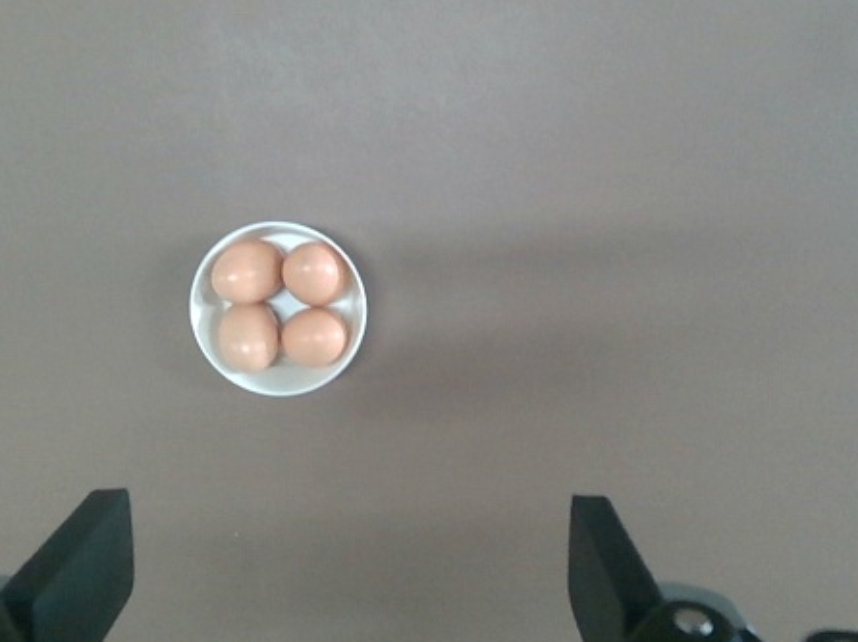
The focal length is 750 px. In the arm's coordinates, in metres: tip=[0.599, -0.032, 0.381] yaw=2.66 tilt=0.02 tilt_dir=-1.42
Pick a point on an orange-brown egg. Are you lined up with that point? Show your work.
Orange-brown egg: pixel (315, 270)
Spot straight below the gripper: (395, 271)
Gap right in the picture ≈ -0.052 m
Gap up in the picture ≈ 0.008 m
Picture right, in the arm's axes = (cos(yaw), sin(yaw)) = (cos(2.66), sin(2.66)) = (-0.886, 0.463)
Picture up, in the arm's axes = (-sin(yaw), cos(yaw)) = (-0.463, -0.886)
Move = gap right × picture right + gap up × picture up = -0.052 × (-0.886, 0.463) + 0.008 × (-0.463, -0.886) = (0.042, -0.031) m
Goal = tip + move = (0.599, -0.032) + (0.042, -0.031) = (0.641, -0.063) m
Length of the move = √(0.042² + (-0.031)²) = 0.052 m
Lined up (within 0.02 m)? 0.052 ≥ 0.02, so no
